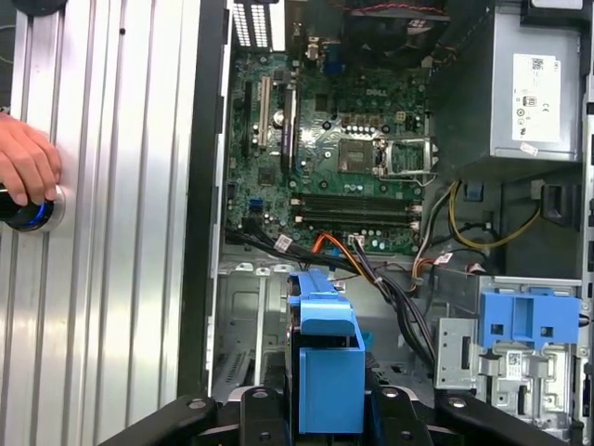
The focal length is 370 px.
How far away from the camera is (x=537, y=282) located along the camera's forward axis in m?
0.310

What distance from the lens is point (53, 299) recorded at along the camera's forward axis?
0.467 metres

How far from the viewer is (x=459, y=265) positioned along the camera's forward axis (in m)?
0.433

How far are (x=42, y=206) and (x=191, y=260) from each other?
10.58 inches

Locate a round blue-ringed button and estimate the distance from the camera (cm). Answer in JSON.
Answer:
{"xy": [39, 214], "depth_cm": 44.1}

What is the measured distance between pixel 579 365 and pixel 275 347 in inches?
12.27

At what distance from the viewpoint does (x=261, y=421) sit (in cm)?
9.8

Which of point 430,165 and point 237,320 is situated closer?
point 430,165

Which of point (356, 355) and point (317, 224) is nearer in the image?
point (356, 355)

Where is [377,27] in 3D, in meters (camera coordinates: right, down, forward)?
(0.078, -0.188, 0.345)

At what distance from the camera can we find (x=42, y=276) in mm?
470

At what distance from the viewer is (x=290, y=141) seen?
15.35 inches

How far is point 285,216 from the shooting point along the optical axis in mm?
457

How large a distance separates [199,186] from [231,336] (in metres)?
0.238

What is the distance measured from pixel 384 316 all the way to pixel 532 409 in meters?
0.188

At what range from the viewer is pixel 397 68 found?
1.421 ft

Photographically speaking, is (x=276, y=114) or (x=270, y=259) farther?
(x=276, y=114)

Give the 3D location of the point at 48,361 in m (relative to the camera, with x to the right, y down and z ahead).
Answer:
(-0.314, 0.172, 0.464)
